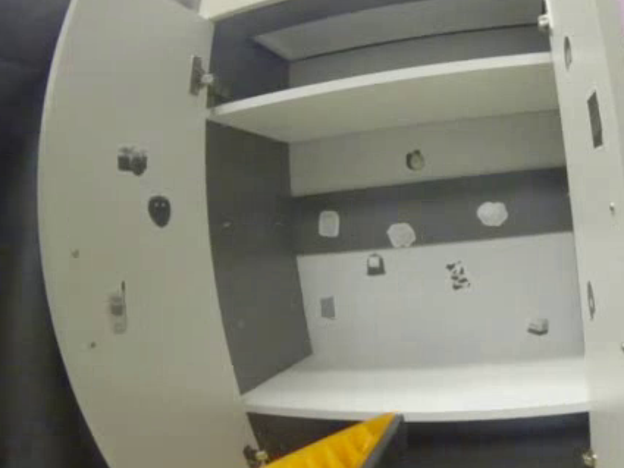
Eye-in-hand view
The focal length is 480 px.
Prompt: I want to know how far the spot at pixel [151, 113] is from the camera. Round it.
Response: 52 cm

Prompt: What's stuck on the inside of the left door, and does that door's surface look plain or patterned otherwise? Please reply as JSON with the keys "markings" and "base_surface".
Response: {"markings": "small dark and grey stickers", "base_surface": "plain"}

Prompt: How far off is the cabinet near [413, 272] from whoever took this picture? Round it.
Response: 80 cm

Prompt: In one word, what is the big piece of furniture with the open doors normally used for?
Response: Storage

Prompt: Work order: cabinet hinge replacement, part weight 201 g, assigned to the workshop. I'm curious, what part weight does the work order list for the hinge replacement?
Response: 201 g

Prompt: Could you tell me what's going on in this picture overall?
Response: The camera is looking into a piece of furniture whose doors stand open, showing pale shelves with nothing visible on them. Small stickers are scattered over the back panel and the insides of the doors. A yellow-orange and dark pointed piece, probably part of the gripper, pokes in from the bottom.

